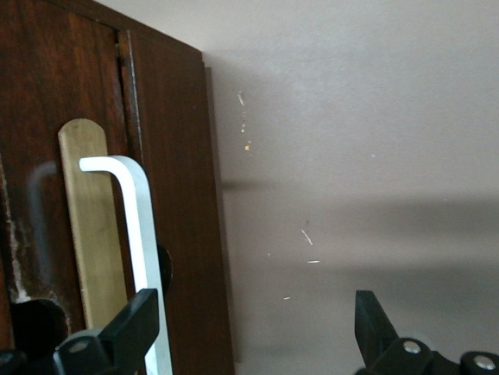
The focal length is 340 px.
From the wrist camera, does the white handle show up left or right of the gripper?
left
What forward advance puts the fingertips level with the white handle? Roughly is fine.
1 cm
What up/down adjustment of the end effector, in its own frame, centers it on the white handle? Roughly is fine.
up by 6 cm
